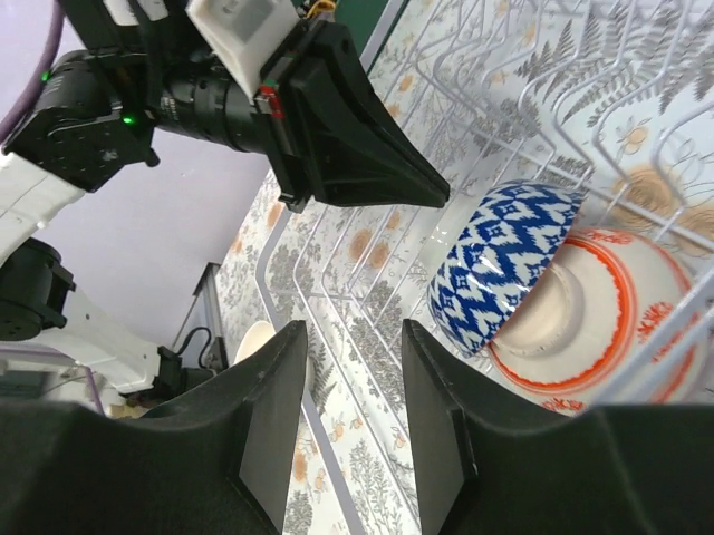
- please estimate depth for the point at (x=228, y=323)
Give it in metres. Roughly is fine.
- 0.78 m.
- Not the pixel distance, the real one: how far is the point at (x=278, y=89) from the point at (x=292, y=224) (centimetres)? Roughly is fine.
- 44 cm.
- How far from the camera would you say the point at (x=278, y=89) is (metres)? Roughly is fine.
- 0.22 m.
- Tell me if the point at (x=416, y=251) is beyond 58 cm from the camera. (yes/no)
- No.
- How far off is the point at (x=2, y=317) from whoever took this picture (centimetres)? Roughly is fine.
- 41 cm.
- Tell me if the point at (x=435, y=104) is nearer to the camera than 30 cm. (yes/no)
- No.
